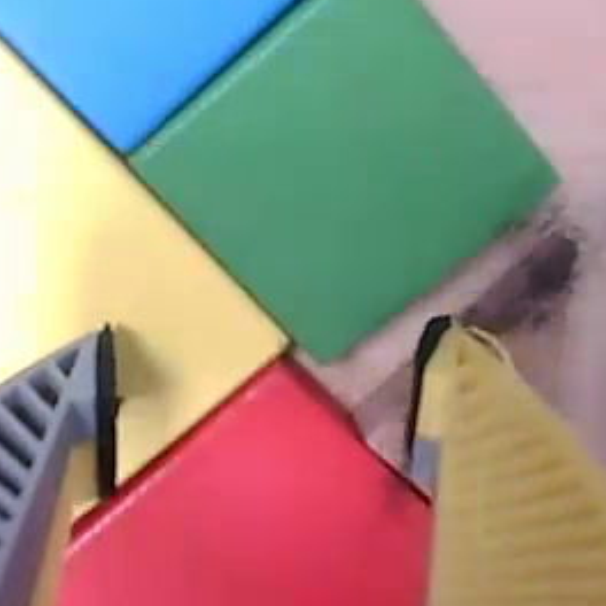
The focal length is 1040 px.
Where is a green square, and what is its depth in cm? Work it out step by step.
Position in the image: (350, 161)
Endpoints: (230, 272), (465, 59)
Apparent size = sqrt((465 - 230)^2 + (272 - 59)^2) = 317 px
Actual size ≈ 3.5 cm
Distance = focal length * actual size / apparent size = 1040 * 3.5 / 317 = 11.5 cm
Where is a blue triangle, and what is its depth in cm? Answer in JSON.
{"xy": [129, 12], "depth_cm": 11.2}
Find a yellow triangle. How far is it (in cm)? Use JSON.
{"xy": [17, 237], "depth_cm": 12.0}
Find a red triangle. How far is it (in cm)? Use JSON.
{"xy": [262, 563], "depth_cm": 13.8}
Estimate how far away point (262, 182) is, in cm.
11.7
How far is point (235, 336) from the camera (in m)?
0.126
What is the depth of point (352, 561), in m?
0.138
